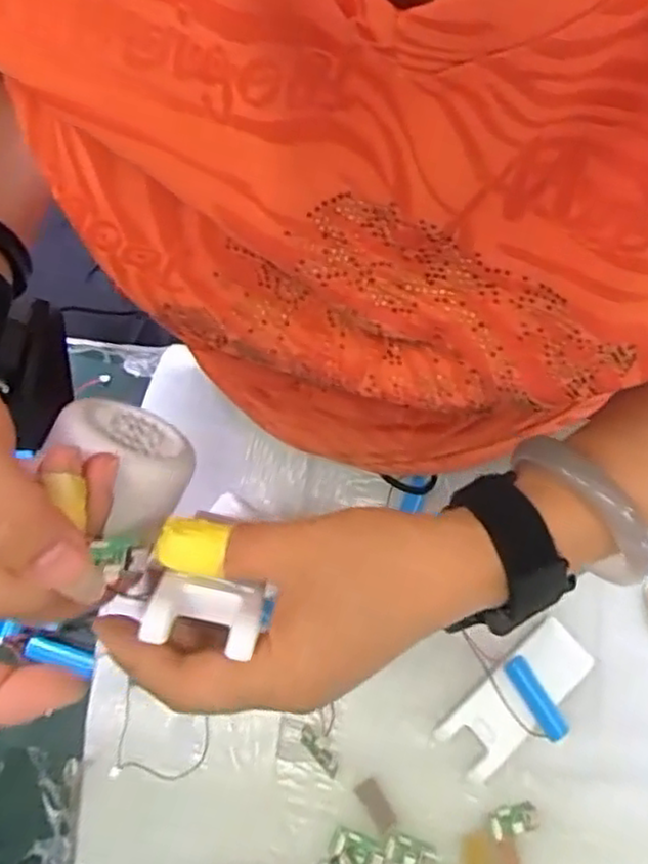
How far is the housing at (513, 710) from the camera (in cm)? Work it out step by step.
Endpoints: (591, 655), (467, 779)
True size ≈ 10.8 cm
Size in pixels = sqrt((591 - 467)^2 + (779 - 655)^2) = 175 px
Focal length ≈ 710 px
Depth = focal length * true size / size in pixels = 710 * 10.8 / 175 = 43.8 cm
